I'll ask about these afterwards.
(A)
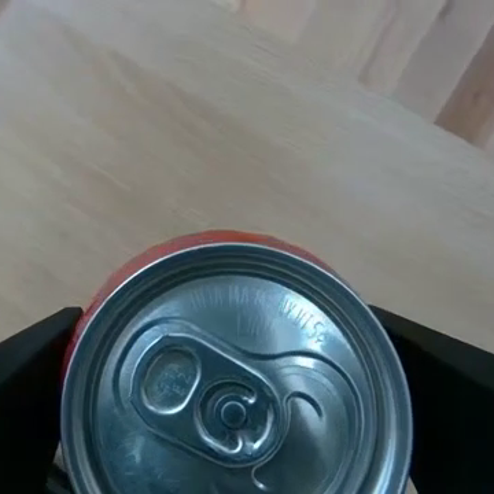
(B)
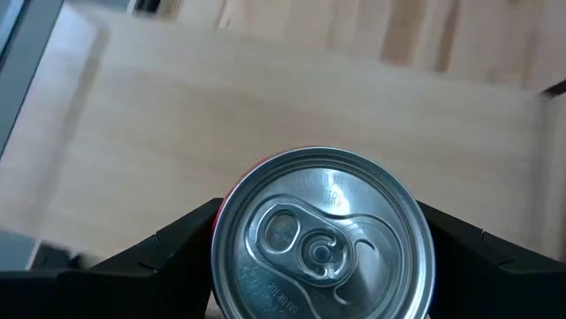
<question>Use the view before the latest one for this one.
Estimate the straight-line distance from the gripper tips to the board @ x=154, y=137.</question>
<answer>~12.4 cm.</answer>
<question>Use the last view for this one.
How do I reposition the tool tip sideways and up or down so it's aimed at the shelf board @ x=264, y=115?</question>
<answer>Left 2.6 cm, up 1.4 cm.</answer>
